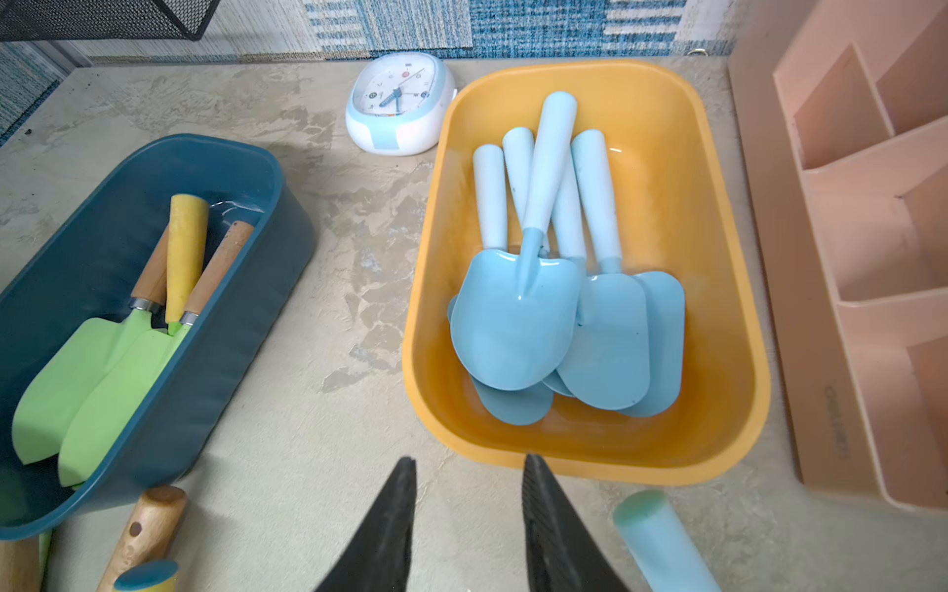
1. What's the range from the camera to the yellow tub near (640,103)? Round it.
24 centimetres
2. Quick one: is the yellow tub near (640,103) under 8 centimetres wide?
Nope
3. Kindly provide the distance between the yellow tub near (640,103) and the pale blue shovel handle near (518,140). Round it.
9 centimetres
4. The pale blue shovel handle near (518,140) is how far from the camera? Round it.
26 centimetres
